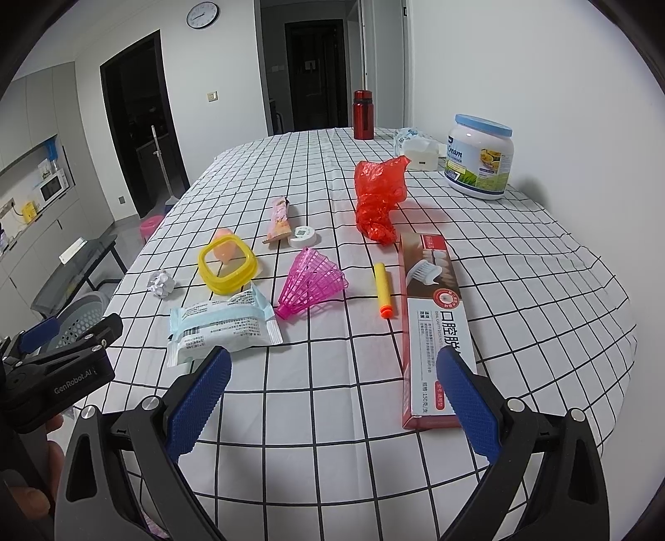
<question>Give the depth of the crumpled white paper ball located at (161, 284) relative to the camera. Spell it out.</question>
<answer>Two hundred sixty-six millimetres.</answer>
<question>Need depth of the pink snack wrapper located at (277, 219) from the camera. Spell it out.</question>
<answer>Three hundred forty-seven millimetres.</answer>
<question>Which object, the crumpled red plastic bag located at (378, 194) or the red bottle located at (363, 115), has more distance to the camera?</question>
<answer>The red bottle.</answer>
